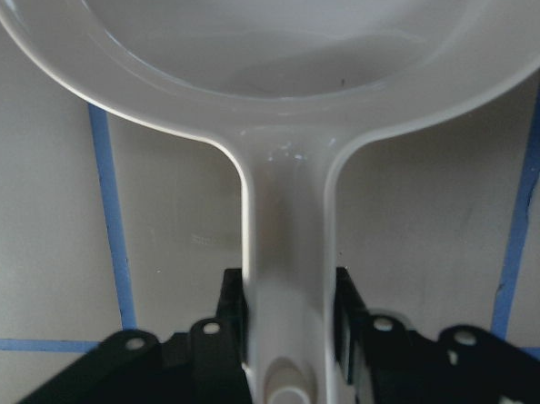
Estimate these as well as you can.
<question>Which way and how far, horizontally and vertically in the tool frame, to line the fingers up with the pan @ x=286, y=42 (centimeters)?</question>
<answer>0.1 to the right; 9.5 up</answer>
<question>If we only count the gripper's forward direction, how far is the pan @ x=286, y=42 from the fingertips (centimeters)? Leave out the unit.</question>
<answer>5.9</answer>
